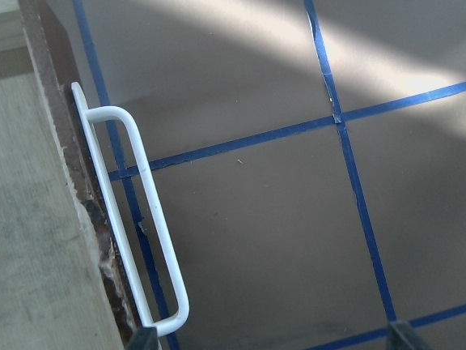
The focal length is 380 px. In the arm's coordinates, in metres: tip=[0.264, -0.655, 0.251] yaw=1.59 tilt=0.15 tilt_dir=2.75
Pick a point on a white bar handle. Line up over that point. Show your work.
White bar handle: at (100, 113)
Where the gripper would land: (242, 257)
Error right in the image ≈ -0.099 m
Error up in the image ≈ 0.118 m
Image right, in the arm's axes = (cos(yaw), sin(yaw)) = (cos(1.59), sin(1.59)) = (-0.019, 1.000)
Image up, in the arm's axes = (-sin(yaw), cos(yaw)) = (-1.000, -0.019)
Move = error right * image right + error up * image up = -0.099 * (-0.019, 1.000) + 0.118 * (-1.000, -0.019) = (-0.116, -0.101) m
New position = tip + move = (0.264, -0.655) + (-0.116, -0.101) = (0.148, -0.756) m
Length of the move = sqrt((-0.116)^2 + (-0.101)^2) = 0.154 m
Lined up before moving (within 0.02 m)? 0.154 >= 0.02, so no
